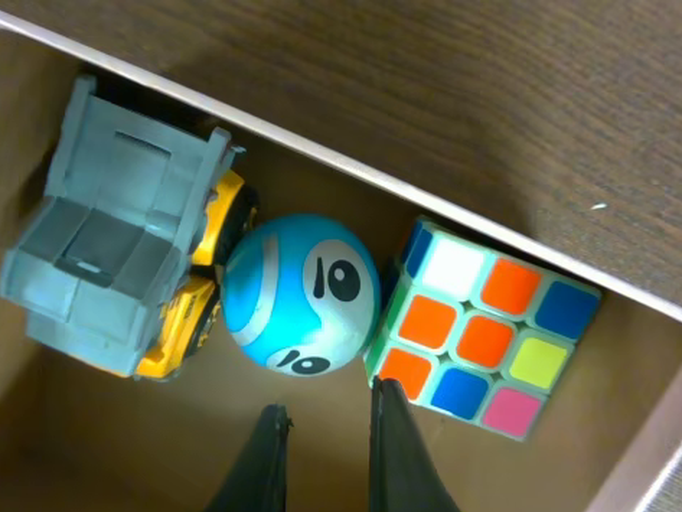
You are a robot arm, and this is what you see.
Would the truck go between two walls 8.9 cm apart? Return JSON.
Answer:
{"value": true}
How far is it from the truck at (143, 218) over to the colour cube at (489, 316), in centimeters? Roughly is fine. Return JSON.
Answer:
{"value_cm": 11}
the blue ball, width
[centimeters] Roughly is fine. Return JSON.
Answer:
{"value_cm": 5}
